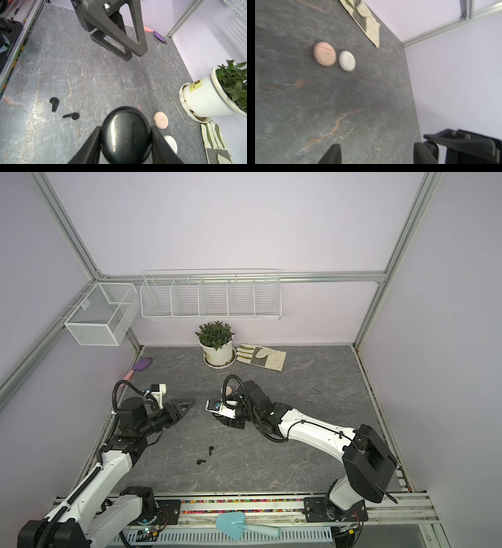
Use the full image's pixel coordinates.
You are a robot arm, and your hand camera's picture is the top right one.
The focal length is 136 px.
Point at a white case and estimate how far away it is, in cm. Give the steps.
Pixel: (346, 60)
Opposite edges: (347, 51), (347, 71)
Size in pixels = 71 - 51 = 20 px
Physical size ≈ 5.0 cm
Depth = focal length * physical size / size in pixels = 136 * 5.0 / 20 = 34.0 cm
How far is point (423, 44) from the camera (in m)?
0.911
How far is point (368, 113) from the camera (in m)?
0.397
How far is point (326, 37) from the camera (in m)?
0.328
